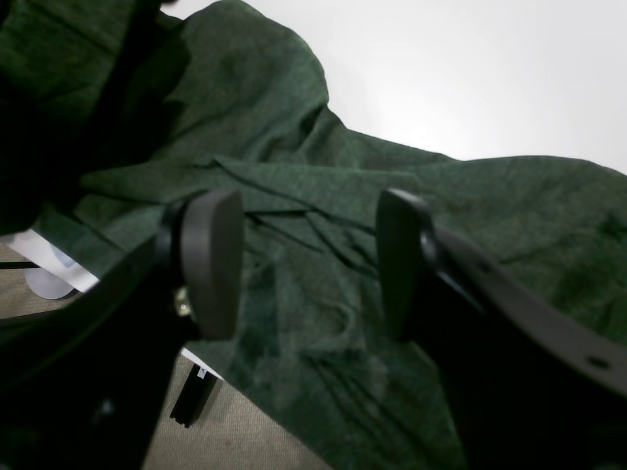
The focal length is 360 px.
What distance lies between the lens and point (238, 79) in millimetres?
258

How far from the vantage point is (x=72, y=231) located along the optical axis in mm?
266

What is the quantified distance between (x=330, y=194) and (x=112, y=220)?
15.9 centimetres

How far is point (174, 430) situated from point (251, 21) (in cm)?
98.3

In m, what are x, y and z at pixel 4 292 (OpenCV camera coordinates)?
(-0.881, 0.163, 1.043)

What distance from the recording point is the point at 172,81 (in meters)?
0.269

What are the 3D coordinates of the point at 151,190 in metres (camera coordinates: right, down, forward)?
(-0.114, -0.031, 0.258)

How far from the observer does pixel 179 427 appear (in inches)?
36.29

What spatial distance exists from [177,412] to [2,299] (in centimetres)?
62.6

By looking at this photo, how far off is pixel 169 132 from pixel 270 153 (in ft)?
0.262

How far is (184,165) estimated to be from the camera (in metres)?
0.258

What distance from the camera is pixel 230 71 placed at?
25.9 centimetres

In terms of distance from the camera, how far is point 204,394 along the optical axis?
894 mm

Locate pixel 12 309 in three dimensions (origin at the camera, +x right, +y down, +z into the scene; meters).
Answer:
(-0.851, 0.210, 1.036)

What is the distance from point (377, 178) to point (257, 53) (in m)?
0.126

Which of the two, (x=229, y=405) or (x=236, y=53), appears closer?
(x=236, y=53)

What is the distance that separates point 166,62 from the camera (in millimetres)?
270

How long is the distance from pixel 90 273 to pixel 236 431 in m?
0.782

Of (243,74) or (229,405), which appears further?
(229,405)

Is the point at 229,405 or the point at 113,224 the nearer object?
the point at 113,224

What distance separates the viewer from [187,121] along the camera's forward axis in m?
0.265
